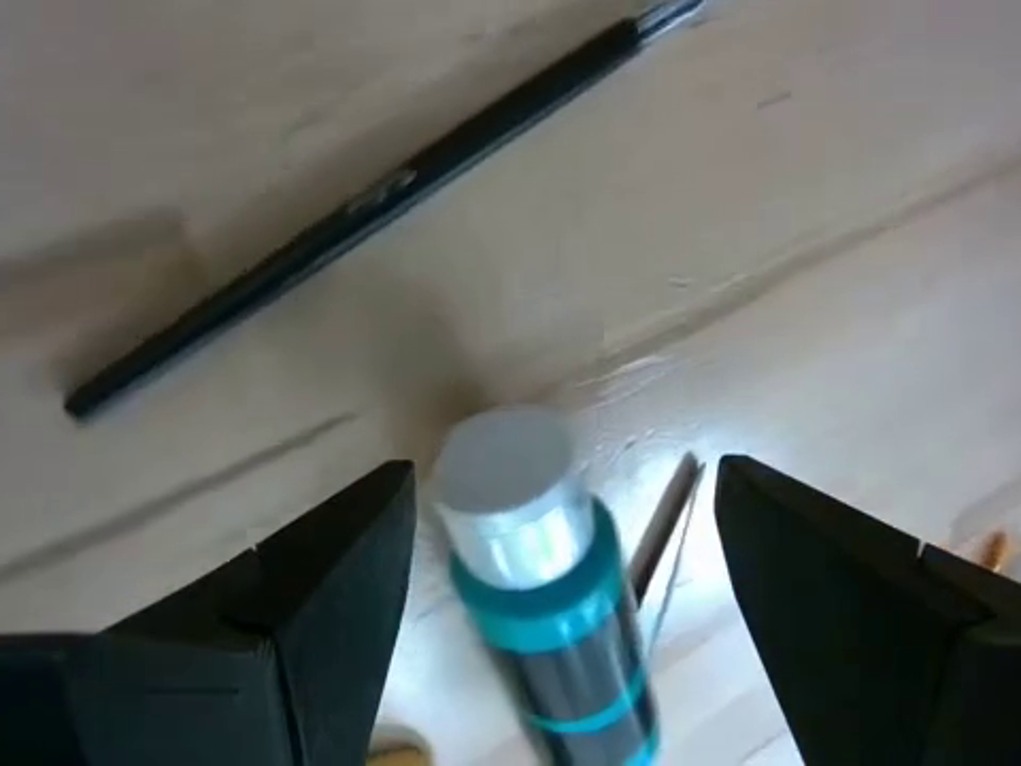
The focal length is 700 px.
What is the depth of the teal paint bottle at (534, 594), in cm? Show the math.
Real size ~ 2.8 cm
Edges: (468, 610), (623, 575)
Apparent size = sqrt((623 - 468)**2 + (610 - 575)**2) = 159 px
Depth = focal length * real size / apparent size = 700 * 2.8 / 159 = 12.3 cm
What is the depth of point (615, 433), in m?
0.16
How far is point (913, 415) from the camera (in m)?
0.22
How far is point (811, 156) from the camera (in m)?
0.15
